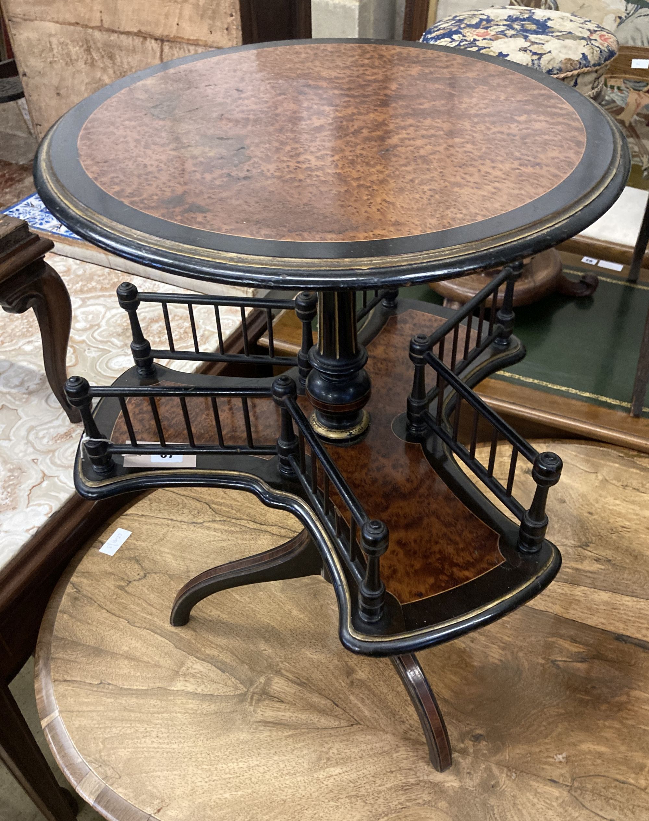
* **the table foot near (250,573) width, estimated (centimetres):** 3
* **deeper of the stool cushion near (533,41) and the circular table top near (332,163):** stool cushion
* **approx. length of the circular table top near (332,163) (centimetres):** 59
